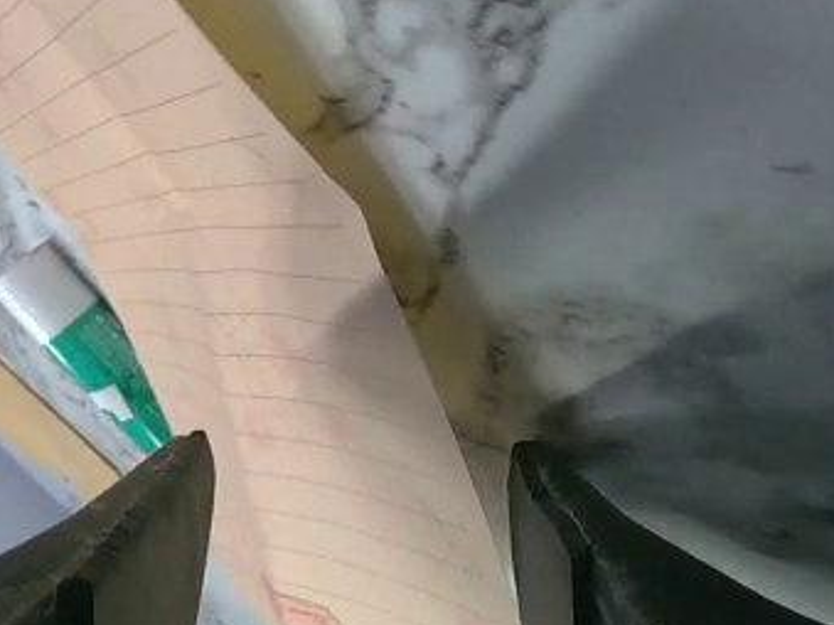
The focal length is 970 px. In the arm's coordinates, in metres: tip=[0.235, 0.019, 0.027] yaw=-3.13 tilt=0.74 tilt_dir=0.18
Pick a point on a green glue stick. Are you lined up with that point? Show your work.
Green glue stick: at (43, 294)
Where the gripper would land, going straight down: (421, 397)
Error right in the image ≈ -0.123 m
Error up in the image ≈ -0.071 m (measured parallel to the ground, though from here the point appears above the landing spot)
Image right, in the arm's axes = (cos(yaw), sin(yaw)) = (cos(-3.13), sin(-3.13)) = (-1.000, -0.012)
Image up, in the arm's axes = (-sin(yaw), cos(yaw)) = (0.012, -1.000)
Move = error right * image right + error up * image up = -0.123 * (-1.000, -0.012) + (-0.071) * (0.012, -1.000) = (0.122, 0.072) m
Goal = tip + move = (0.235, 0.019) + (0.122, 0.072) = (0.357, 0.091) m
Length of the move = sqrt(0.122^2 + 0.072^2) = 0.142 m
Lined up (within 0.02 m)? 0.142 >= 0.02, so no
